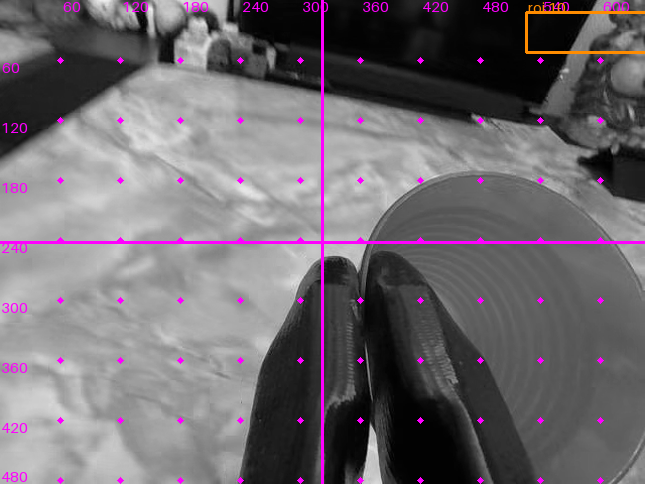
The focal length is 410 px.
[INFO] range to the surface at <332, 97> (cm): 71.8
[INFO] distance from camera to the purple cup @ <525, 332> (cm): 12.9
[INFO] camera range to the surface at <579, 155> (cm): 71.8
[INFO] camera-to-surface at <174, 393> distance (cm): 23.8
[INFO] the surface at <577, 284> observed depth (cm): 11.3
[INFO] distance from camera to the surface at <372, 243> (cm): 9.8
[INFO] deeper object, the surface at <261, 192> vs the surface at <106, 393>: surface at <261, 192>
